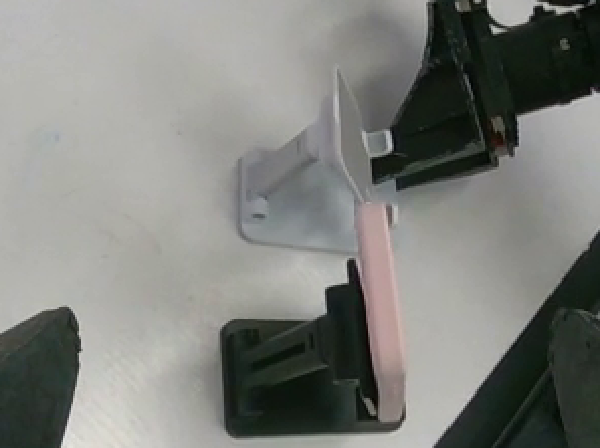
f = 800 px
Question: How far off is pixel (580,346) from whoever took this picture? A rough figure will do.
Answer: 0.13 metres

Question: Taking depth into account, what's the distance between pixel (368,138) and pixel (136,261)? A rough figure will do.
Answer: 0.17 metres

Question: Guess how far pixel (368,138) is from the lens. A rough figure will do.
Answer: 0.51 metres

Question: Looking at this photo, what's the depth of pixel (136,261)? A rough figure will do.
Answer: 0.47 metres

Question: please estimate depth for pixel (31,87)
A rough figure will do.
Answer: 0.49 metres

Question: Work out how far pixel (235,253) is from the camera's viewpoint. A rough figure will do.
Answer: 0.50 metres

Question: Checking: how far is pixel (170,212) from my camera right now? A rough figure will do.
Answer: 0.50 metres

